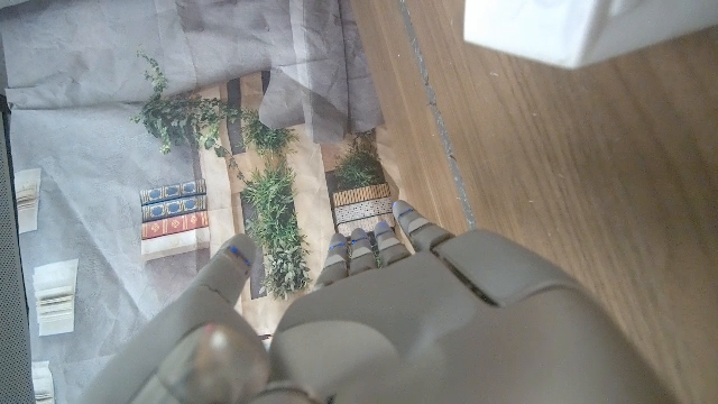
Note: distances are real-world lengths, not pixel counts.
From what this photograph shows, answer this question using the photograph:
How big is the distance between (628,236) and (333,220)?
439mm

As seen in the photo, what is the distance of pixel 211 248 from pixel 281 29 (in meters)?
0.478

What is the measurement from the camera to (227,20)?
594mm

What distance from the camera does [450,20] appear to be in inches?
8.13

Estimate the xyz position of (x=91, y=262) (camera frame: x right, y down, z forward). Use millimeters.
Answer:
(-541, 103, 519)

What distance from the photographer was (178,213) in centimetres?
52.8

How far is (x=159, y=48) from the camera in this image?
1.962ft

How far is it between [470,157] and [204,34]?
67.7cm

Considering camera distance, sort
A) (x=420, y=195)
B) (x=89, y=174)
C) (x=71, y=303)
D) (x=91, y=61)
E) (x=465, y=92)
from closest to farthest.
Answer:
(x=465, y=92), (x=420, y=195), (x=71, y=303), (x=89, y=174), (x=91, y=61)

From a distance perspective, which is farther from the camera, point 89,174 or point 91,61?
point 91,61

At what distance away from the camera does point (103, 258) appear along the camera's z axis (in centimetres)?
52.0

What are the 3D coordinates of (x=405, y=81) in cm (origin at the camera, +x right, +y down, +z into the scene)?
(7.3, -16.3, 35.2)

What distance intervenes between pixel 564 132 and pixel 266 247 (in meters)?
0.500

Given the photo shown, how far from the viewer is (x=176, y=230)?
0.523 metres

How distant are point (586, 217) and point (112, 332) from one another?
0.732m

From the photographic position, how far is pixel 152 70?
0.602 m

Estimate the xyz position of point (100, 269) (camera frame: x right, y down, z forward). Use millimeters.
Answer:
(-519, 117, 516)

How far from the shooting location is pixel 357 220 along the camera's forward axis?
0.519m

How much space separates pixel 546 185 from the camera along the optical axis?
14.8 cm

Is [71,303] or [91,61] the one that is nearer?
[71,303]

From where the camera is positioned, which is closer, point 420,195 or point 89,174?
point 420,195

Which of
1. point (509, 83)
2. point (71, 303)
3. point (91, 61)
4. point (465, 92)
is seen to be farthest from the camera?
point (91, 61)

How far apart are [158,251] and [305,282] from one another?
309 millimetres
